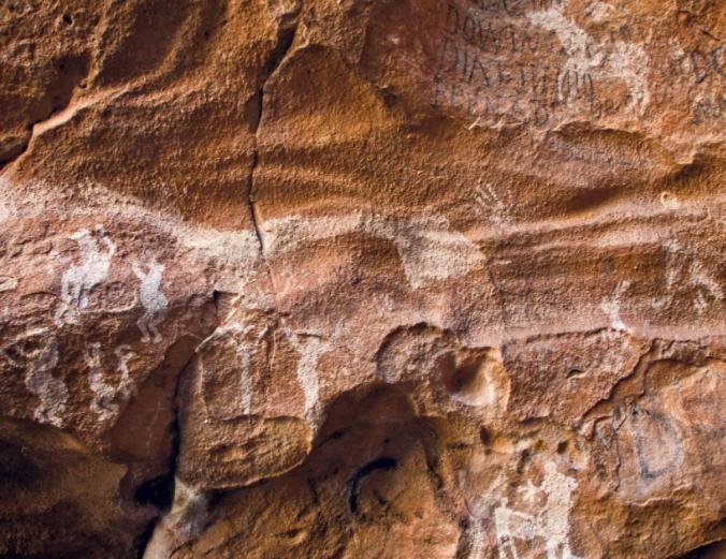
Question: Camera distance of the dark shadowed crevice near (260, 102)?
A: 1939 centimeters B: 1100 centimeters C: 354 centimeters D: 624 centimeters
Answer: C

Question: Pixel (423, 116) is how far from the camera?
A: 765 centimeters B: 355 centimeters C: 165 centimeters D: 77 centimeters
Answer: B

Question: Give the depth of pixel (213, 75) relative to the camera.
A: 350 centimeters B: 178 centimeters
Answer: A

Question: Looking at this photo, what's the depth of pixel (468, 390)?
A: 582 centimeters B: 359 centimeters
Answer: B

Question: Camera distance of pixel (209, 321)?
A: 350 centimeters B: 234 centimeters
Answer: A

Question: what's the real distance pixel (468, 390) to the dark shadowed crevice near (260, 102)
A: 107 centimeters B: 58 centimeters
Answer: A

